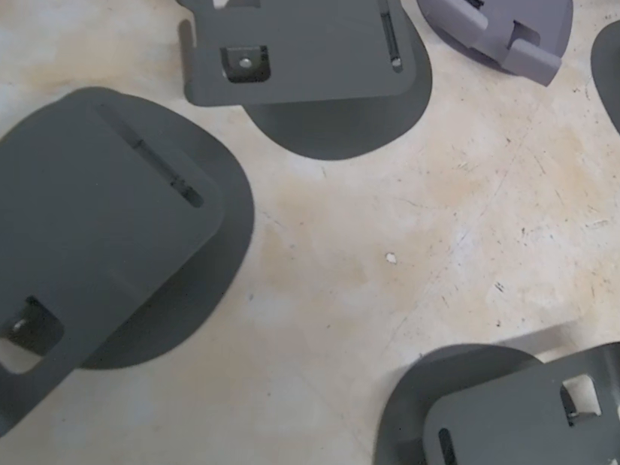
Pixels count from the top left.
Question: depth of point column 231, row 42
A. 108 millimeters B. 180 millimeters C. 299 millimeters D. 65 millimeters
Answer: B.

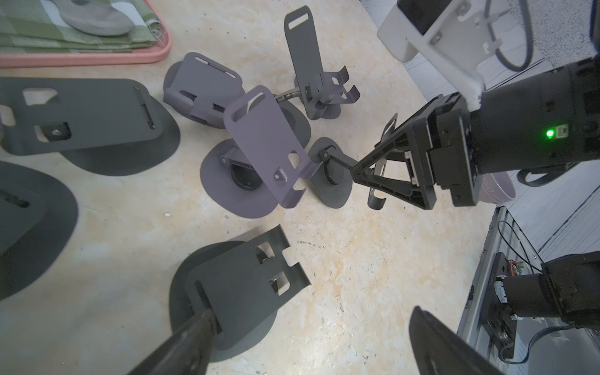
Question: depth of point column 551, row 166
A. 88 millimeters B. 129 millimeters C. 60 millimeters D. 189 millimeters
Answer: B.

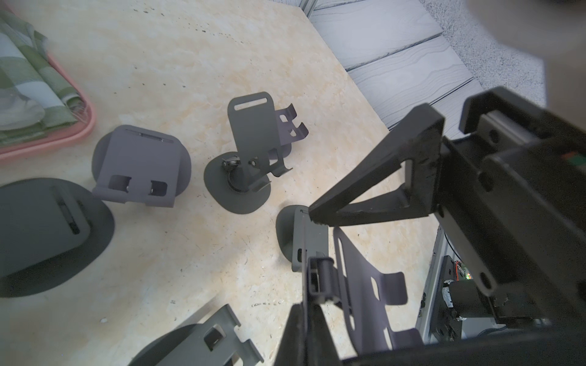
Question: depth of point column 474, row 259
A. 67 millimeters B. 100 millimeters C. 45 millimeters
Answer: B.

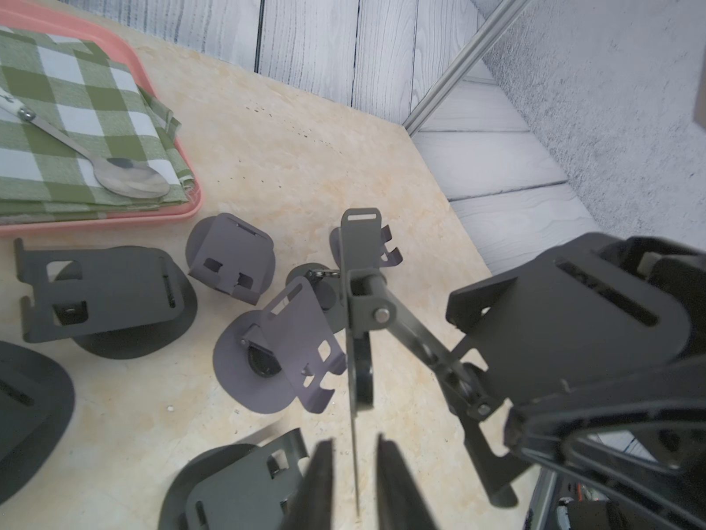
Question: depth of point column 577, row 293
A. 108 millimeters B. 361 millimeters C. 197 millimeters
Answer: A.

